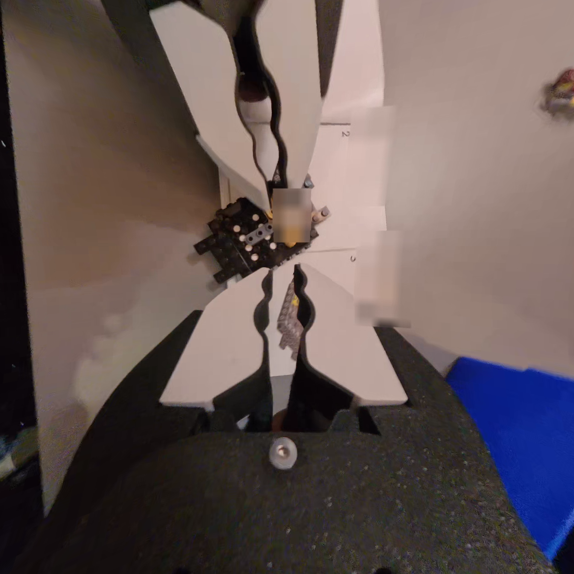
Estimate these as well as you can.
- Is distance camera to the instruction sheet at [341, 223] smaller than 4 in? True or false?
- false
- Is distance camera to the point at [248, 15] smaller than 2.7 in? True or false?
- false
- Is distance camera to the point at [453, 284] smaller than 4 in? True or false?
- false
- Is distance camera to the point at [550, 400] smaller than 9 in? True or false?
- true
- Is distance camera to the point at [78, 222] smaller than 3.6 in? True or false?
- false
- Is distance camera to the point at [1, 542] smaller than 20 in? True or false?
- true
